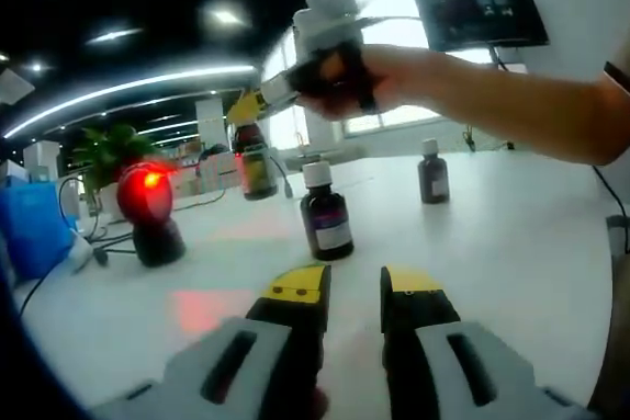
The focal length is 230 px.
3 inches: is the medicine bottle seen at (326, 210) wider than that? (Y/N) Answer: N
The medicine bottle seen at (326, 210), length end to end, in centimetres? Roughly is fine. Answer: Maybe 10 centimetres.
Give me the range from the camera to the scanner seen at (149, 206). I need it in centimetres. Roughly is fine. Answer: Depth: 22 centimetres.
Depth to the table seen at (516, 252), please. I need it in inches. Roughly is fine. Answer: Depth: 6 inches.
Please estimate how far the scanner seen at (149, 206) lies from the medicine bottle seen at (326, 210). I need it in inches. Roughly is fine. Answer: Estimated: 9 inches.
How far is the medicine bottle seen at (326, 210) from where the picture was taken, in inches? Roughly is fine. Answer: It's roughly 9 inches from the lens.
